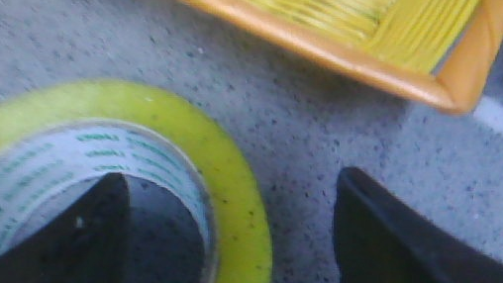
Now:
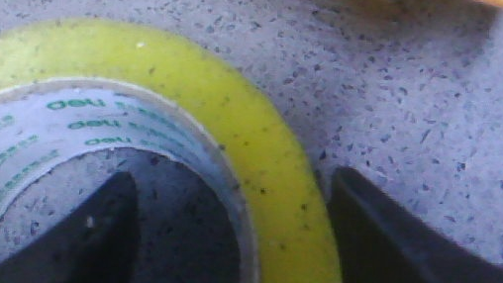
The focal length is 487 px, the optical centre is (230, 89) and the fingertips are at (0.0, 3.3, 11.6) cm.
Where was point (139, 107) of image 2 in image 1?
[142, 142]
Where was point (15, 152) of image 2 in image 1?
[45, 172]
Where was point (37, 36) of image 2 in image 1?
[76, 89]
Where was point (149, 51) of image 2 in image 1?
[153, 104]
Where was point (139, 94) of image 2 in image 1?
[144, 132]
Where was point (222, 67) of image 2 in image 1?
[203, 117]
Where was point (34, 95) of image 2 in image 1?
[71, 130]
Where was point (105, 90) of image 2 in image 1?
[121, 129]
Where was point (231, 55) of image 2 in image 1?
[210, 109]
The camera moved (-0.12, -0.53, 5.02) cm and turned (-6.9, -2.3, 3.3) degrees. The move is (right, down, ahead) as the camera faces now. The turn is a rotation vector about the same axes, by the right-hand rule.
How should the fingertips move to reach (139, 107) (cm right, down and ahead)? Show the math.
Same point in image 1: (142, 142)
Lens distortion: small
Without the rotation = (142, 142) rotated by (6.9, 2.3, -3.3) degrees = (164, 87)
Parallax in x = 164 - 139 = 25 px
Pixels from centre = 164 - 230 = -66 px
Depth = (focal length * move right - pixels from centre * move ahead) / parallax = (487 * (-0.12) - (-66) * 5.02) / 25 = (-58.44 - (-331.32)) / 25 = 272.88 / 25 = 10.9 cm
Right of the camera = (x - centre x) * depth / focal length = (139 - 230) * 10.9 / 487 = -2.0 cm
Down from the camera = (y - centre y) * depth / focal length = (107 - 89) * 10.9 / 487 = 0.4 cm
From the fingertips = (right, down, depth) - fingertips = (-2.0, 0.4, 10.9) - (0.0, 3.3, 11.6) = (-2.0, -2.9, -0.7) cm
Between the fingers? no
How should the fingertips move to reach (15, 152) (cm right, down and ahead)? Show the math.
Same point in image 1: (45, 172)
Lens distortion: small
Without the rotation = (45, 172) rotated by (6.9, 2.3, -3.3) degrees = (73, 121)
Parallax in x = 73 - 15 = 58 px
Pixels from centre = 73 - 230 = -157 px
Depth = (focal length * move right - pixels from centre * move ahead) / parallax = (487 * (-0.12) - (-157) * 5.02) / 58 = (-58.44 - (-788.14)) / 58 = 729.7 / 58 = 12.6 cm
Right of the camera = (x - centre x) * depth / focal length = (15 - 230) * 12.6 / 487 = -5.6 cm
Down from the camera = (y - centre y) * depth / focal length = (152 - 89) * 12.6 / 487 = 1.6 cm
From the fingertips = (right, down, depth) - fingertips = (-5.6, 1.6, 12.6) - (0.0, 3.3, 11.6) = (-5.6, -1.7, 1.0) cm
Between the fingers? no
